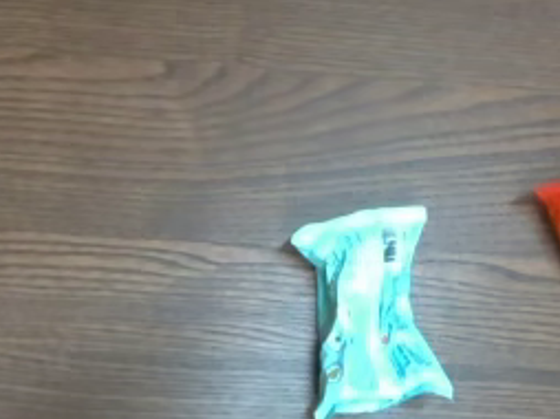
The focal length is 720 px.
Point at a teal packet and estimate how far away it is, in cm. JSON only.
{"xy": [382, 369], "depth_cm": 42.4}
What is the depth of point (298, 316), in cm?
44.9
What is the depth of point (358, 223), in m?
0.447
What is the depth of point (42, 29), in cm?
47.1
